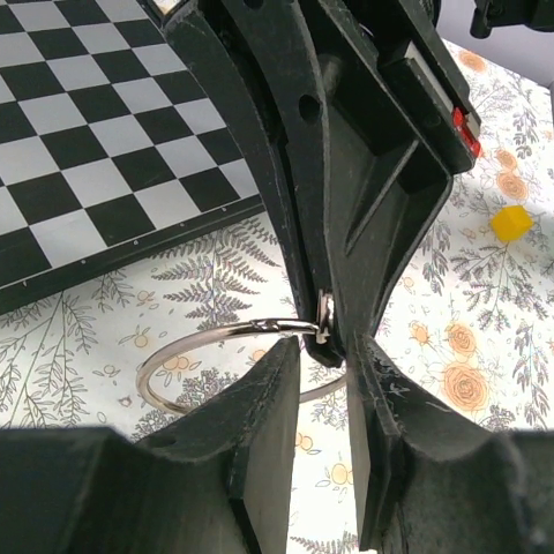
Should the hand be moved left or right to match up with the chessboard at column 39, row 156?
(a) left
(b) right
(a)
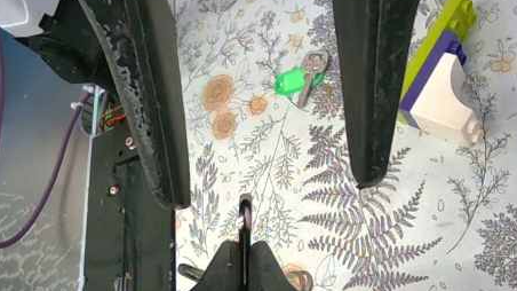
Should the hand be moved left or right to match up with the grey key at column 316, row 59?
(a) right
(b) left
(a)
